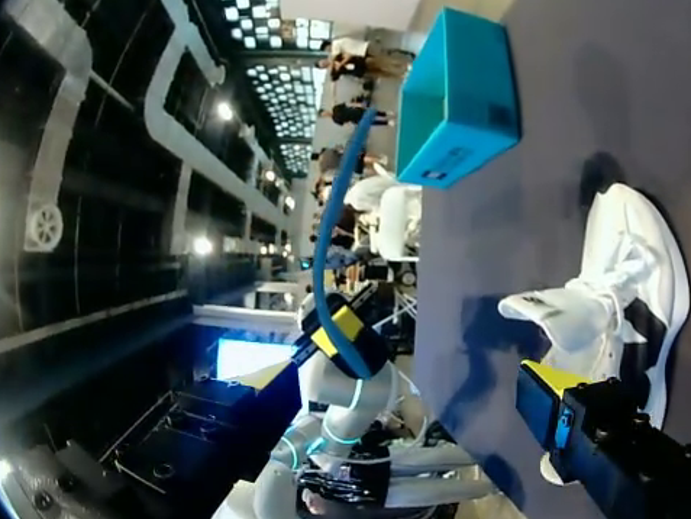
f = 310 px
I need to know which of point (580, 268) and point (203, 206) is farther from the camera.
point (203, 206)

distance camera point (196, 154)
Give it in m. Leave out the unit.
5.88

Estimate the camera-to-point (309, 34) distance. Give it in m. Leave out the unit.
5.19

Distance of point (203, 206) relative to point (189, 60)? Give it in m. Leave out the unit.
3.31

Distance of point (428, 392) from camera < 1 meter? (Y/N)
Y.

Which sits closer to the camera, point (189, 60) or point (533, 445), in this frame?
point (533, 445)

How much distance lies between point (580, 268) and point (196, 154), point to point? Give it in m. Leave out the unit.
7.04

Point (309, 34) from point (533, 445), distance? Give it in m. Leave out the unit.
7.09

